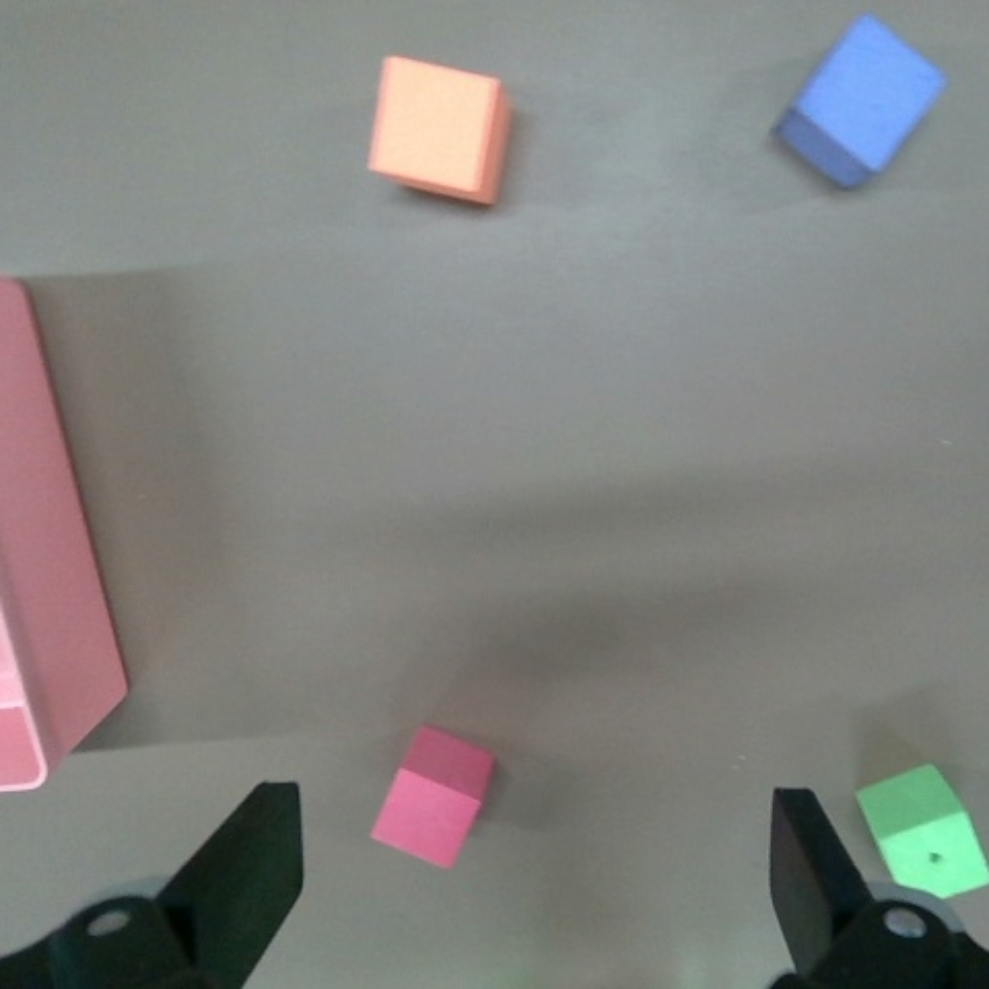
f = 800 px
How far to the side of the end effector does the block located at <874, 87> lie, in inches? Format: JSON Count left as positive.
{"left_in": -6.4}
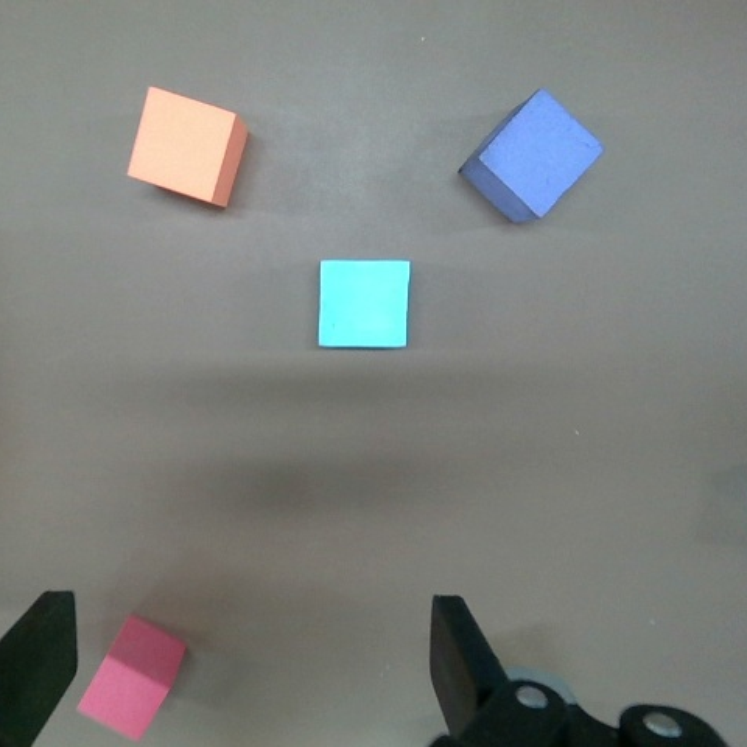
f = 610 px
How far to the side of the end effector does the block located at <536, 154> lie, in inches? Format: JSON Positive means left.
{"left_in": -6.6}
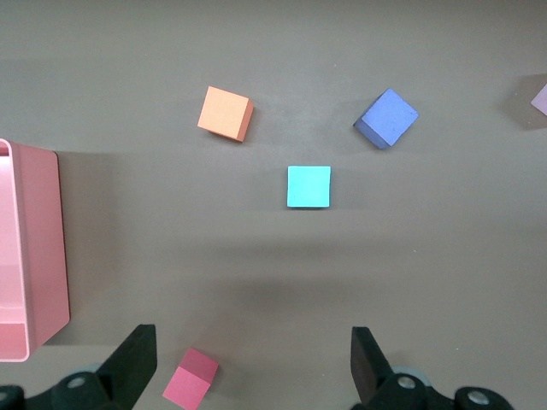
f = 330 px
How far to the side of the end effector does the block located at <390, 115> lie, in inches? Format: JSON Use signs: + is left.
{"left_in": -6.7}
